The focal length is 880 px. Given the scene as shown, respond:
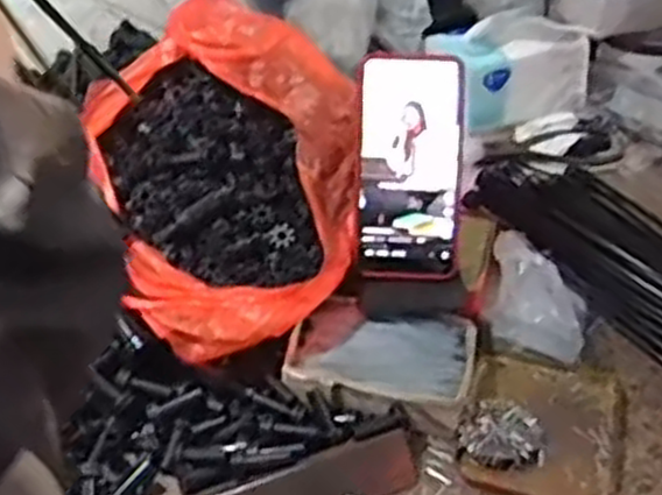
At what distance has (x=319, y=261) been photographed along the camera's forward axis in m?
0.640

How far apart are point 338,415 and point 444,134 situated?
215 mm

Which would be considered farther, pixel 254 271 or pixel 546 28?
pixel 546 28

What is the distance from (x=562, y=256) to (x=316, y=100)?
0.800 feet

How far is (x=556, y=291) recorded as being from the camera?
0.665m

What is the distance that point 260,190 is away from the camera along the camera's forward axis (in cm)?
69.1

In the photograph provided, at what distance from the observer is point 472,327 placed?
2.172 feet

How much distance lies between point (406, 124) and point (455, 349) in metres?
0.168

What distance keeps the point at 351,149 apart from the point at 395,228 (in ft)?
0.243

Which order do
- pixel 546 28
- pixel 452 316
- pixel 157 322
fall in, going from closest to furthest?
pixel 157 322, pixel 452 316, pixel 546 28

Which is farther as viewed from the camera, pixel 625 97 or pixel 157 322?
pixel 625 97

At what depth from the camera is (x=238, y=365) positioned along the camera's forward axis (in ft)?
2.109

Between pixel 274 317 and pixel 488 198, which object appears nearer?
pixel 274 317

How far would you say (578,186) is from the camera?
0.830m

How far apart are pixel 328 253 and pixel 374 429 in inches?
4.89

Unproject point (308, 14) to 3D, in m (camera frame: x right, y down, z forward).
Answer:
(-0.022, -0.229, 0.851)

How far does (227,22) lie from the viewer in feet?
2.367

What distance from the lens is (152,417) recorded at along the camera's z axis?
0.606m

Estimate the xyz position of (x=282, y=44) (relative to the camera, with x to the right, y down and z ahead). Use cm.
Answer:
(-4.0, -16.6, 70.9)

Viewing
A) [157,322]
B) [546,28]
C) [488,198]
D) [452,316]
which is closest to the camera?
[157,322]

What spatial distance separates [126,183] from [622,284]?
15.59 inches

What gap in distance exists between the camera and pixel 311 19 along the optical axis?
0.857 meters

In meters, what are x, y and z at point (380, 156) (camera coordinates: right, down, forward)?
(0.037, -0.067, 0.652)
